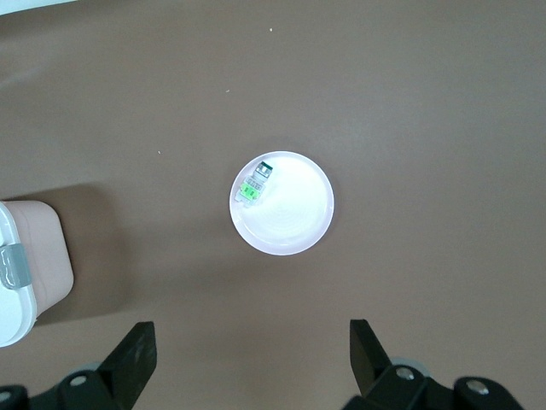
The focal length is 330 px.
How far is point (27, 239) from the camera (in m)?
0.522
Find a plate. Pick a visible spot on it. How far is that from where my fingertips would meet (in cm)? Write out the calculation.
Where the fingertips would meet: at (253, 326), depth ~ 16.4 cm
Plate: at (288, 218), depth ~ 59.9 cm
Forward = object depth - fingertip depth = 59.9 - 16.4 = 43.5 cm
Right of the fingertips ~ 3.5 cm
Down from the fingertips ~ -3.8 cm
Distance = sqrt(forward**2 + right**2 + down**2) = sqrt(43.5**2 + 3.5**2 + (-3.8)**2) = 43.8 cm
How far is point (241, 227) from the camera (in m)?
0.598
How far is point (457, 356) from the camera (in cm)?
60.8
